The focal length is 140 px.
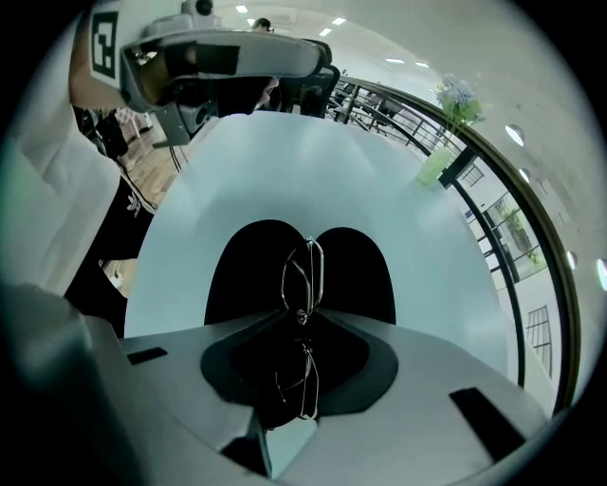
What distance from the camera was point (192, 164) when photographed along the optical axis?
0.222m

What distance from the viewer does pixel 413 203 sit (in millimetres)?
273

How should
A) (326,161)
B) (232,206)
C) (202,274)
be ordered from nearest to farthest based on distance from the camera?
(202,274) < (232,206) < (326,161)

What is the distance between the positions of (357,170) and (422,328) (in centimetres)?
31.6

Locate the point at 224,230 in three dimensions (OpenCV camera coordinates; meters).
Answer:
(-0.103, -0.012, 0.173)

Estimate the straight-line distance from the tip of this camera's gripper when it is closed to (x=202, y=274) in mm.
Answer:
115

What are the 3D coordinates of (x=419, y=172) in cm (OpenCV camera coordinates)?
(34.4, -19.7, 32.8)

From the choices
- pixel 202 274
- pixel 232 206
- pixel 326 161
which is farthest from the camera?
pixel 326 161

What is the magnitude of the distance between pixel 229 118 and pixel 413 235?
57.9 cm

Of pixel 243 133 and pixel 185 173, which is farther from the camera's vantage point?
pixel 243 133

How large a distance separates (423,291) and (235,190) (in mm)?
335

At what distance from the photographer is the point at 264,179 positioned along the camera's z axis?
8.88 inches

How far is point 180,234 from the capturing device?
0.159m

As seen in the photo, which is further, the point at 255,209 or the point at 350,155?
the point at 350,155

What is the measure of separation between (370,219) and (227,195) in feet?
0.761

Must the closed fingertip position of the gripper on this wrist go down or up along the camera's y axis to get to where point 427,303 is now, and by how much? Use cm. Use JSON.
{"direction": "down", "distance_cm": 4.5}

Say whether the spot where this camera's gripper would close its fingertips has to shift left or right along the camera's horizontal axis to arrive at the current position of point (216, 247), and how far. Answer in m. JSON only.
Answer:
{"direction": "left", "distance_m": 0.099}

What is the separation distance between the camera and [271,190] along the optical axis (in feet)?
0.712

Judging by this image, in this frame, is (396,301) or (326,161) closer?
(396,301)

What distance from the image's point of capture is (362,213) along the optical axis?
8.92 inches

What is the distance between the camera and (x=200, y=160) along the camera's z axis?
9.02 inches

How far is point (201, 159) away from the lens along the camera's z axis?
23.1 centimetres

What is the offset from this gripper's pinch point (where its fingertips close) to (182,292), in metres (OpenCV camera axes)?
(-0.129, 0.008, 0.021)

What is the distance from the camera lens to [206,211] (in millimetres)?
182

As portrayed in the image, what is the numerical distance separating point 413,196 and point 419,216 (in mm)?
65

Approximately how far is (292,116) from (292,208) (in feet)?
1.332

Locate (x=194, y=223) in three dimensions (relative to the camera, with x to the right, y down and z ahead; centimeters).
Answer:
(-14.9, -2.1, 17.0)
